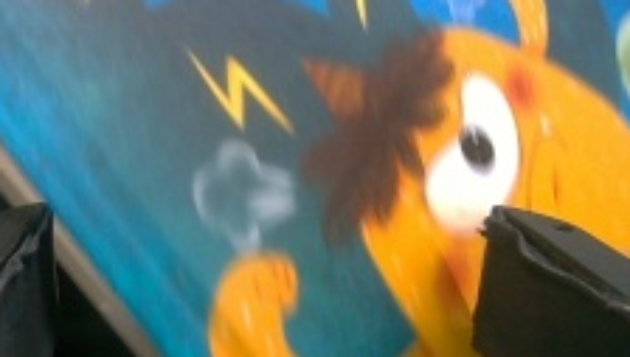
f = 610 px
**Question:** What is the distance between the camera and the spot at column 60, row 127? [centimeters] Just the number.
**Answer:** 10.8

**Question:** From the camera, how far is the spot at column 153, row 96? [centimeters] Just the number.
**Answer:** 11.8

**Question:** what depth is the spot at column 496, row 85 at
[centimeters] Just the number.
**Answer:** 15.6

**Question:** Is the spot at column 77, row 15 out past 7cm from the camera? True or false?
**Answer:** True.

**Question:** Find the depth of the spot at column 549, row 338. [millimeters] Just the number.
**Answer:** 86

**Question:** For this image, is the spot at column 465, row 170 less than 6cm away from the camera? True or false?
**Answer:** False.

